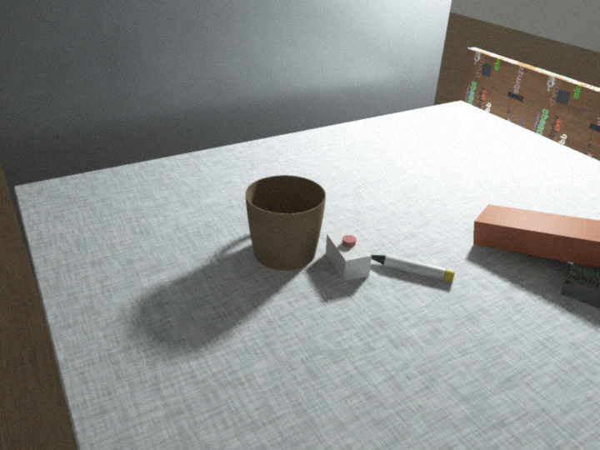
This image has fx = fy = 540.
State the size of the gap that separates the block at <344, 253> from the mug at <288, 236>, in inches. 0.3 in
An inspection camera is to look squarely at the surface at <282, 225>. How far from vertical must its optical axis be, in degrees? 86 deg
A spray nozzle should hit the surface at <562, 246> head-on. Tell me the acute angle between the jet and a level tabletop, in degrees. 0 deg
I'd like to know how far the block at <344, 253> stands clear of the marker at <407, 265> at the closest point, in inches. 0.3 in
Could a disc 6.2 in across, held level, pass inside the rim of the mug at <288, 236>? no
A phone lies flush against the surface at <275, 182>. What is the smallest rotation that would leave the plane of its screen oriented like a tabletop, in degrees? 87 deg
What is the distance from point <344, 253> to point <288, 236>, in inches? 2.9 in
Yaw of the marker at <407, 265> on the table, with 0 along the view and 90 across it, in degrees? 70 deg
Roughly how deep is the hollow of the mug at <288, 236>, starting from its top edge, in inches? 3.2 in
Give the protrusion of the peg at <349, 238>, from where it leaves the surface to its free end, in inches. 0.3 in
